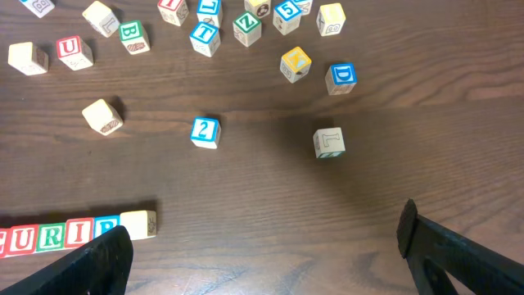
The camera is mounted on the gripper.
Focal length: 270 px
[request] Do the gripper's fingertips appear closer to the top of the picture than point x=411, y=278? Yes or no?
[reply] Yes.
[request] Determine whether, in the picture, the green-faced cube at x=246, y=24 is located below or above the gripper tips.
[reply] The green-faced cube at x=246, y=24 appears above the gripper tips in the picture.
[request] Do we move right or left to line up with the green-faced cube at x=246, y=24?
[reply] Hmm, left.
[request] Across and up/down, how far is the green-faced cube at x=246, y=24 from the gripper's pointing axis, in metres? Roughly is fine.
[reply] It's 0.02m to the left and 0.07m up in the gripper's frame.
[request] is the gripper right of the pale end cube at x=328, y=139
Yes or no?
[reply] no
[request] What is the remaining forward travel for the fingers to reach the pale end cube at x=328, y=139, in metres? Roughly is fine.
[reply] Still 0.23m.
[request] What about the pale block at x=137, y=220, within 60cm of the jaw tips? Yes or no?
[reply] yes
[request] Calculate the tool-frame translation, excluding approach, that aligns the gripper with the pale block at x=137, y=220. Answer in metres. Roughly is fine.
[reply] The sideways and vertical offset from the gripper's axis to the pale block at x=137, y=220 is 0.14m to the left and 0.13m down.
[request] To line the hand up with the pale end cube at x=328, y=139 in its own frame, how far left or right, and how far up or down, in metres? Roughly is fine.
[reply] The in-plane displacement from the gripper axis to the pale end cube at x=328, y=139 amounts to 0.08m to the right and 0.06m down.
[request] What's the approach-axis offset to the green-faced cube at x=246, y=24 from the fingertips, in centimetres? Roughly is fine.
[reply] 33cm ahead.
